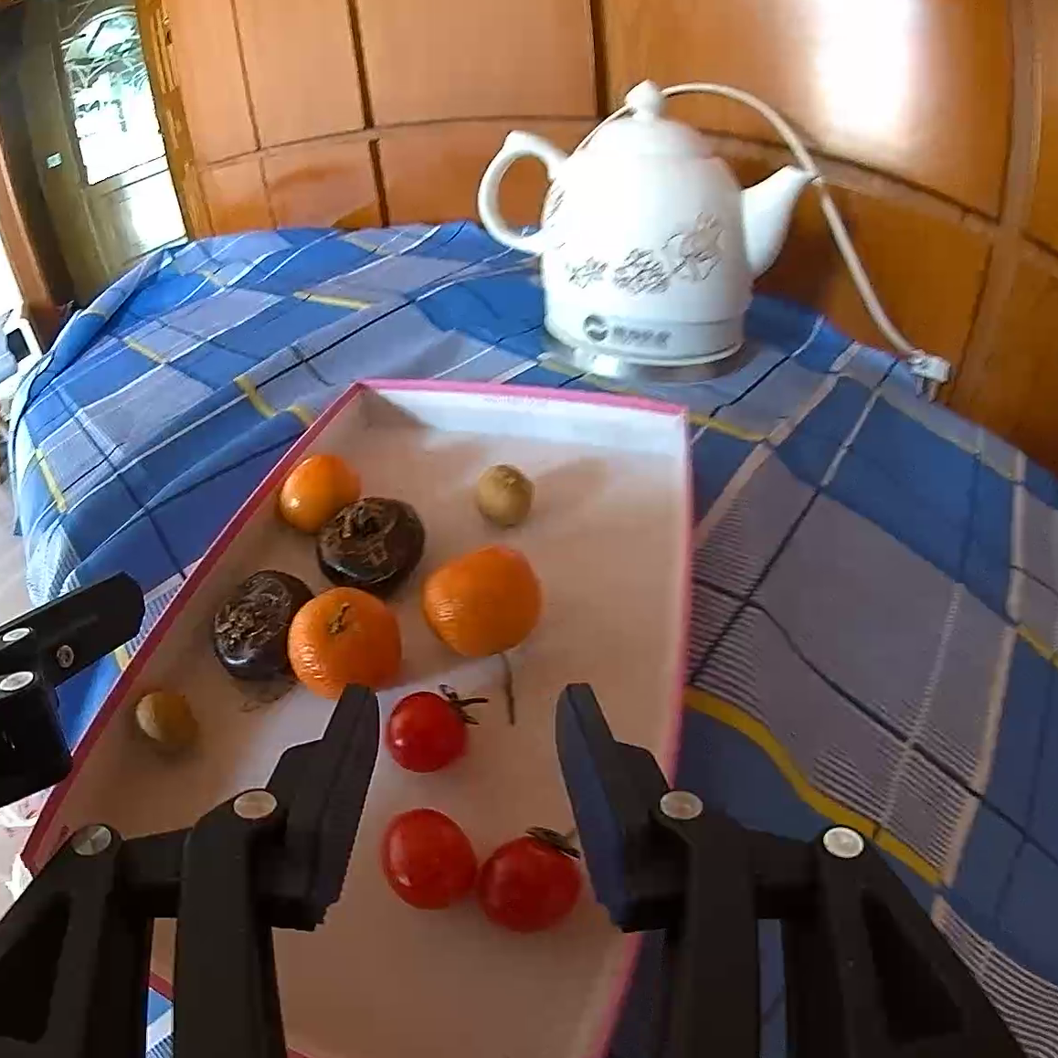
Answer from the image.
Prompt: Please compare the pink-rimmed tray located at <680, 551> and the pale green fruit located at <503, 493> and say which is nearer to the camera.
Response: the pink-rimmed tray

Prompt: please estimate depth for the orange located at <319, 491>
I need it in cm. A rough figure will do.
Response: approximately 25 cm

Prompt: Does the pale green fruit located at <503, 493> measure wider than 1.4 cm across?
Response: yes

Prompt: Of the small brownish-green fruit located at <165, 720> and the white kettle located at <648, 249>, which is a longer way from the camera?
Response: the white kettle

